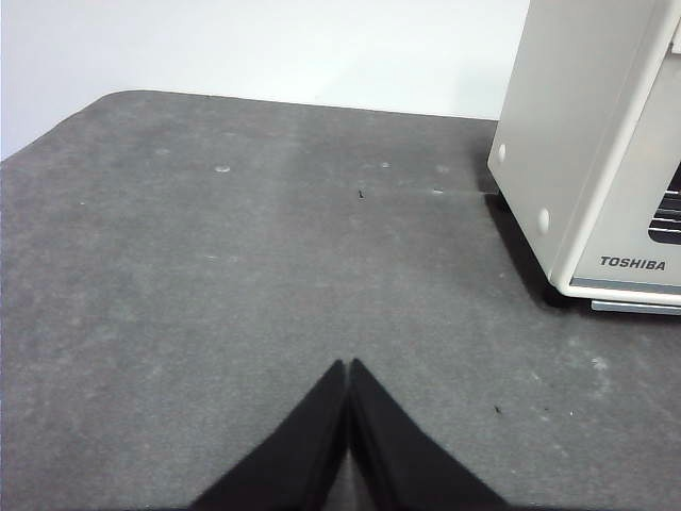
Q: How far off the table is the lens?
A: about 21.1 cm
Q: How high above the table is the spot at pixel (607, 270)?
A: about 4.7 cm
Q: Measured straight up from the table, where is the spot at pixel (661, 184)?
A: about 10.8 cm
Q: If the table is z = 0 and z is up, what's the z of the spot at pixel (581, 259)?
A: about 5.4 cm
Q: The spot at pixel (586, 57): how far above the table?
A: about 16.1 cm
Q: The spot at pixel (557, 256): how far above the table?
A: about 4.7 cm
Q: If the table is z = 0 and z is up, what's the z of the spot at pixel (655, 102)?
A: about 15.3 cm
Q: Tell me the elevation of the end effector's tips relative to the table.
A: about 11.8 cm
